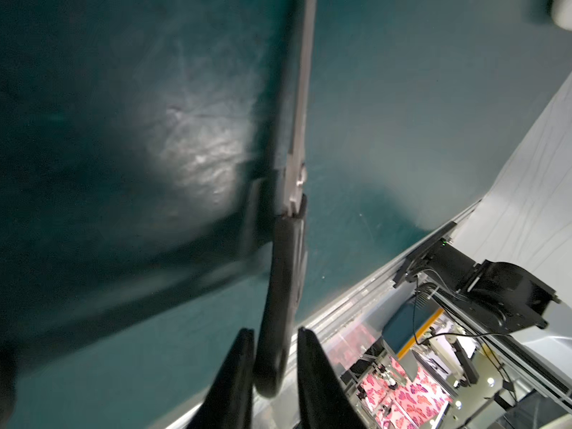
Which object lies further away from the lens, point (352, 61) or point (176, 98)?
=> point (352, 61)
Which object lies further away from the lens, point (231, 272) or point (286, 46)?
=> point (231, 272)
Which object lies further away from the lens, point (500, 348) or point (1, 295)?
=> point (500, 348)
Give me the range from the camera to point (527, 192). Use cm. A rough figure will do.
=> 54 cm
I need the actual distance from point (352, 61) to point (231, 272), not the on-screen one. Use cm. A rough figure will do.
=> 9 cm
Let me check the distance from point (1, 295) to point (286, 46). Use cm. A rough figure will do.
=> 9 cm
